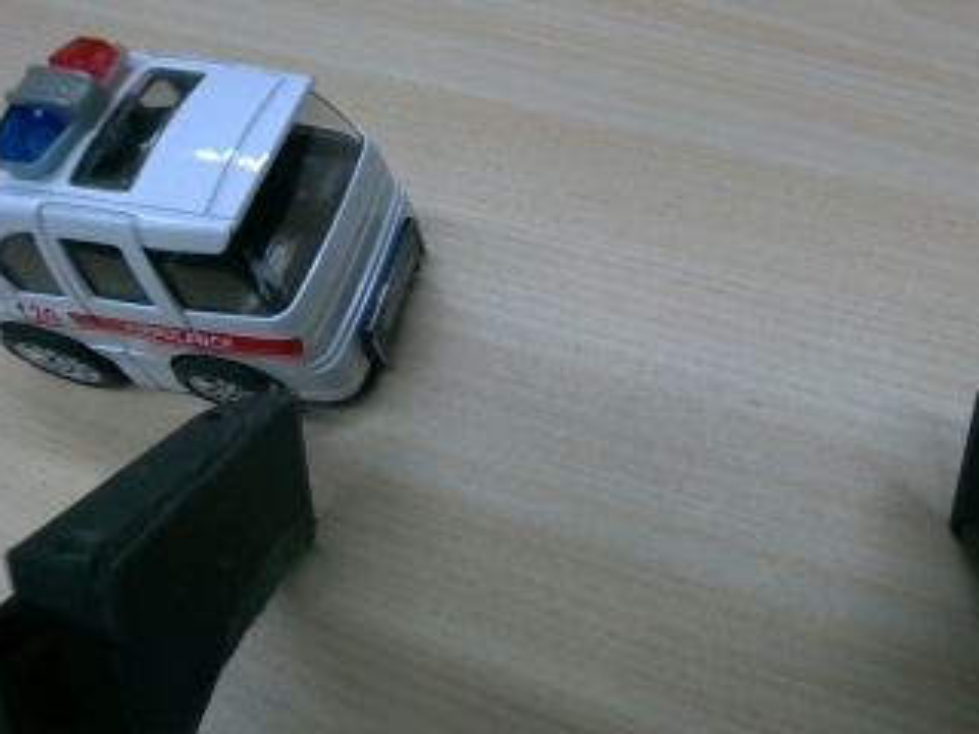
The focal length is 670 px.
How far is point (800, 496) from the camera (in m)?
0.099
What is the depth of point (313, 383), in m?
0.096
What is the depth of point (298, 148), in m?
0.093
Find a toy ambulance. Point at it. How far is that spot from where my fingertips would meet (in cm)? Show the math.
Where the fingertips would meet: pixel (623, 405), depth ≈ 11.2 cm
Toy ambulance: pixel (197, 246), depth ≈ 7.5 cm
Ahead = object depth - fingertip depth = 7.5 - 11.2 = -3.7 cm
Right of the fingertips ≈ -5.1 cm
Down from the fingertips ≈ -2.0 cm
Distance = sqrt(ahead^2 + right^2 + down^2) = sqrt((-3.7)^2 + (-5.1)^2 + (-2.0)^2) = 6.6 cm
